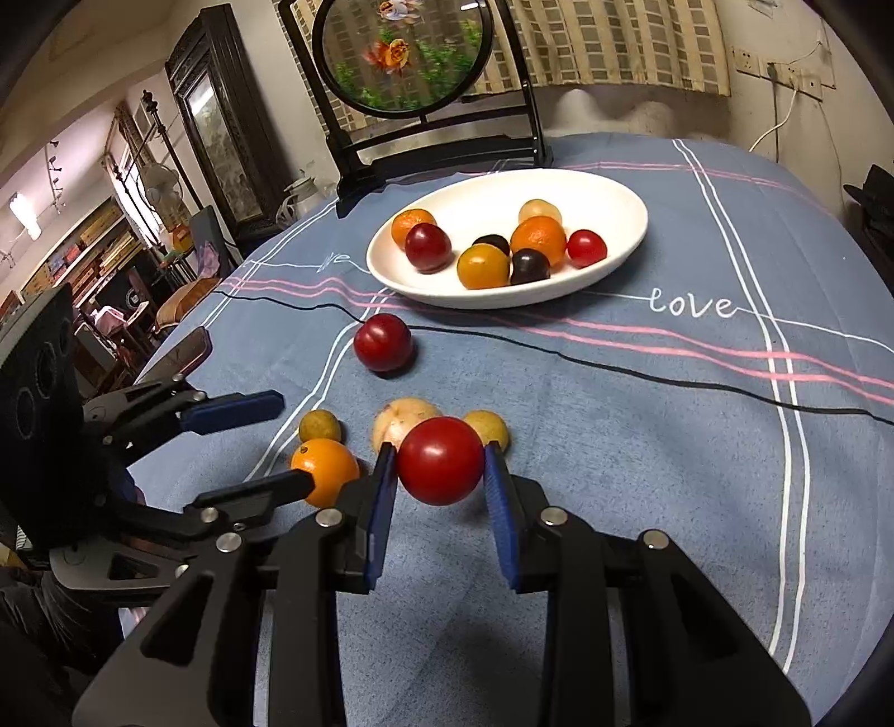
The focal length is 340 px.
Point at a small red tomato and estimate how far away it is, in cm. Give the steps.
Location: (442, 453)
Endpoints: (440, 416), (440, 505)
Apparent size = 505 - 416 = 89 px
Real size ≈ 3.1 cm
Distance from the camera = focal length · real size / apparent size = 340 · 3.1 / 89 = 11.8 cm
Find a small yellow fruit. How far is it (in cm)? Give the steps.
Location: (489, 425)
Endpoints: (476, 410), (506, 448)
Apparent size = √((506 - 476)² + (448 - 410)²) = 48 px
Real size ≈ 2.4 cm
Distance from the camera = focal length · real size / apparent size = 340 · 2.4 / 48 = 17.0 cm
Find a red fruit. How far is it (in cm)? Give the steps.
Location: (383, 341)
Endpoints: (363, 364), (404, 323)
Apparent size = √((404 - 363)² + (364 - 323)²) = 58 px
Real size ≈ 3.8 cm
Distance from the camera = focal length · real size / apparent size = 340 · 3.8 / 58 = 22.3 cm
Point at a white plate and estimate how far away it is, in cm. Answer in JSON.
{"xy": [482, 205], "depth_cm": 35.5}
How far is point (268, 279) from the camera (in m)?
0.422
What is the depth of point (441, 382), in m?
0.212
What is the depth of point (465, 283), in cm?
23.3
